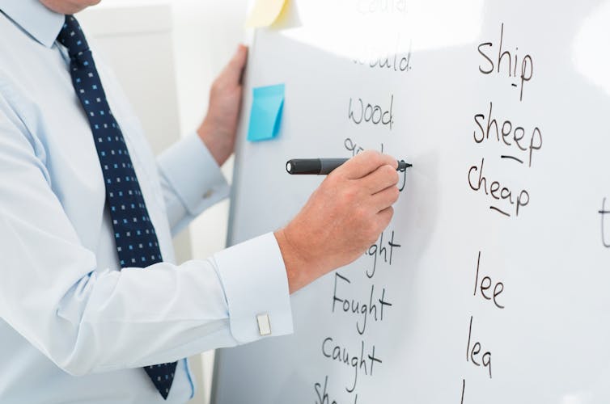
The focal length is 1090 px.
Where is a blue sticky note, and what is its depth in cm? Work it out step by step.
Position in the image: (265, 112)
Edges: (257, 140), (273, 86)
Span in the image = sqrt((273 - 257)^2 + (140 - 86)^2) = 56 px
Real span ≈ 7.4 cm
Depth = focal length * real span / span in the image = 1090 * 7.4 / 56 = 144.0 cm
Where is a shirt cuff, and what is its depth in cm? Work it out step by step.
Position in the image: (256, 288)
Edges: (247, 241), (263, 337)
Span in the image = sqrt((263 - 247)^2 + (337 - 241)^2) = 97 px
Real span ≈ 10.5 cm
Depth = focal length * real span / span in the image = 1090 * 10.5 / 97 = 118.0 cm
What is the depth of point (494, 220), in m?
1.094
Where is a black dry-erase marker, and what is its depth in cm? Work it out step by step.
Position in the image: (323, 165)
Edges: (285, 166), (412, 165)
Span in the image = sqrt((412 - 285)^2 + (166 - 165)^2) = 127 px
Real span ≈ 13.6 cm
Depth = focal length * real span / span in the image = 1090 * 13.6 / 127 = 116.7 cm
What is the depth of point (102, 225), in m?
1.283
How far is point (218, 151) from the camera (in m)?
1.594
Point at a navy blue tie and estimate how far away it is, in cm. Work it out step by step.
Position in the image: (116, 174)
Edges: (70, 15), (167, 393)
Span in the image = sqrt((167 - 70)^2 + (393 - 15)^2) = 390 px
Real span ≈ 46.5 cm
Depth = focal length * real span / span in the image = 1090 * 46.5 / 390 = 130.0 cm
